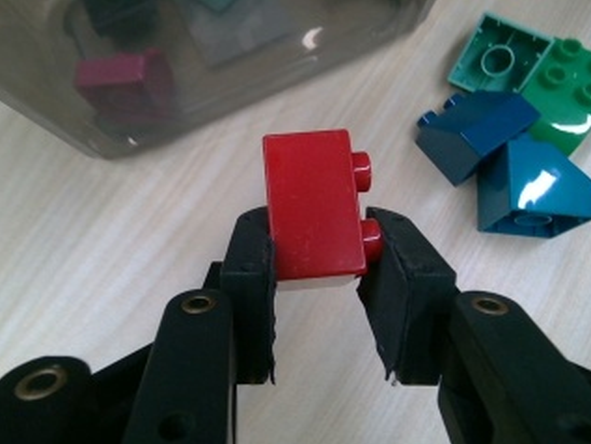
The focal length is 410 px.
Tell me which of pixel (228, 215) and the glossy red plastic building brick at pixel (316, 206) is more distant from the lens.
Pixel (228, 215)
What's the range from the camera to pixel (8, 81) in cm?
Around 12.8 cm
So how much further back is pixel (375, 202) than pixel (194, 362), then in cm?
Around 13.1 cm
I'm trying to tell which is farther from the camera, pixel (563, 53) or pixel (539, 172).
Pixel (563, 53)
